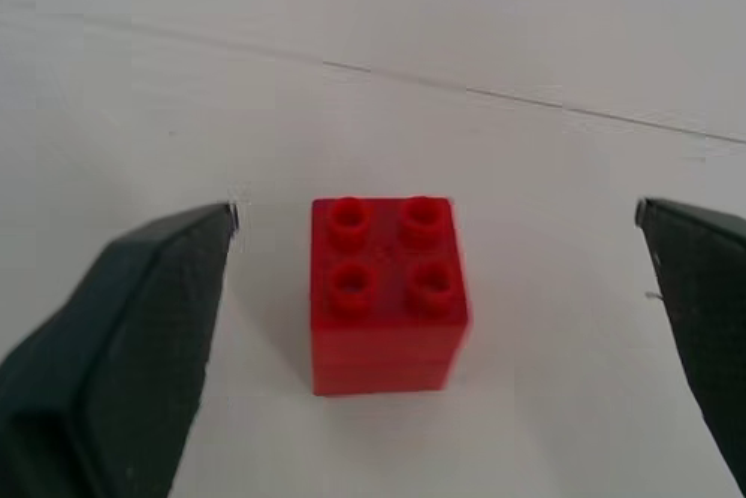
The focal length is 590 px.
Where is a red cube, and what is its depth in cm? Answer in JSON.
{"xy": [386, 293], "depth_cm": 12.6}
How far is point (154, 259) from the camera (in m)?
0.071
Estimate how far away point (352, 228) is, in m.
0.130
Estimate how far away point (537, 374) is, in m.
0.151
